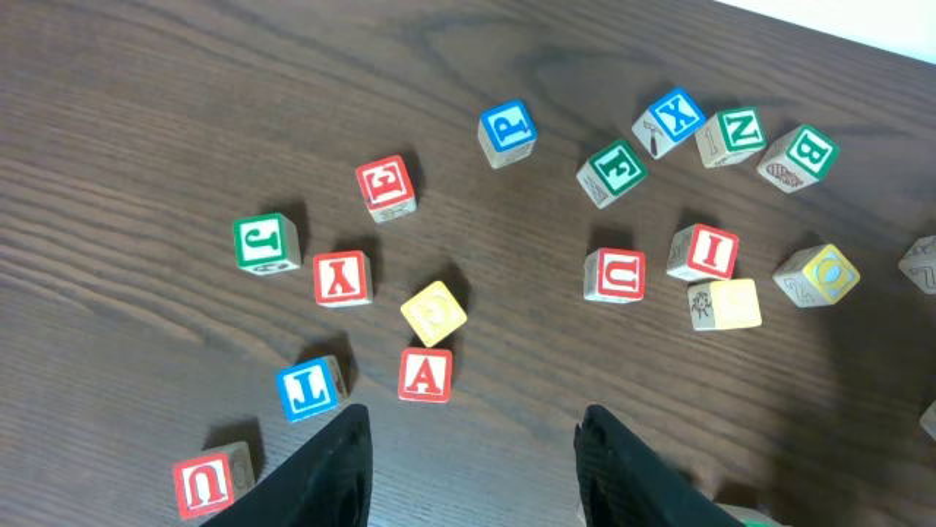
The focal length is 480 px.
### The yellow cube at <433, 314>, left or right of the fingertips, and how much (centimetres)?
The left/right gap between the gripper fingers and the yellow cube at <433, 314> measures 2.2cm to the left.

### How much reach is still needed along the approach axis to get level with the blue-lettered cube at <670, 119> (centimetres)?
The forward offset of the blue-lettered cube at <670, 119> from the gripper's fingertips along the tool axis is 25.4cm.

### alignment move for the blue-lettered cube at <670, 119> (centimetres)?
Relative to where the gripper currently aims, the blue-lettered cube at <670, 119> lies 13.2cm to the right and 2.0cm up.

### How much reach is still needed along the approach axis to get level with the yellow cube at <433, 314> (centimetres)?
Depth-wise, along the approach, the yellow cube at <433, 314> lies in front of the fingers by 17.2cm.

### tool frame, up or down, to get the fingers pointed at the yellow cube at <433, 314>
To aim directly at the yellow cube at <433, 314>, the end effector must shift, in its own frame, down.

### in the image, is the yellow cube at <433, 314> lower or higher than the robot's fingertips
In the image, the yellow cube at <433, 314> appears higher than the robot's fingertips.

